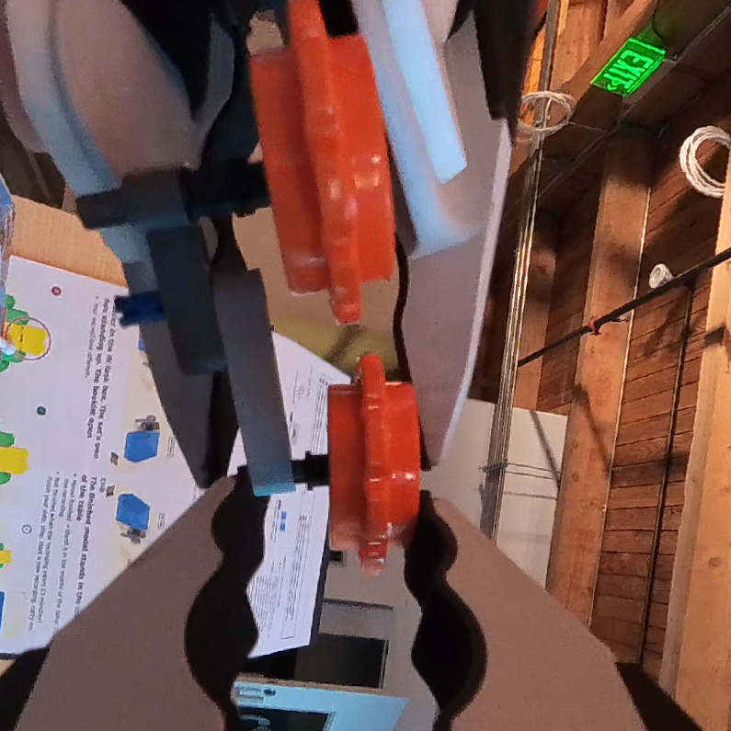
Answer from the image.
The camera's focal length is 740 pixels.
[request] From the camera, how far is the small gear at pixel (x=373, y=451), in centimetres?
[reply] It's 11.8 centimetres away.
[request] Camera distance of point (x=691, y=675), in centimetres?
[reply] Around 303.6 centimetres.
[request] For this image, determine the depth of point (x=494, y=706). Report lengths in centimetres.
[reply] Point (x=494, y=706) sits about 7.8 centimetres away.
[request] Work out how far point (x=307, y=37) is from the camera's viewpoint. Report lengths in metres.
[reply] I'd say 0.106 metres.
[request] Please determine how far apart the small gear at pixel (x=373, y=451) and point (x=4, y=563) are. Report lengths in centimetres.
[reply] I'd say 48.8 centimetres.
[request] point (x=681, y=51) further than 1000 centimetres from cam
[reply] No.
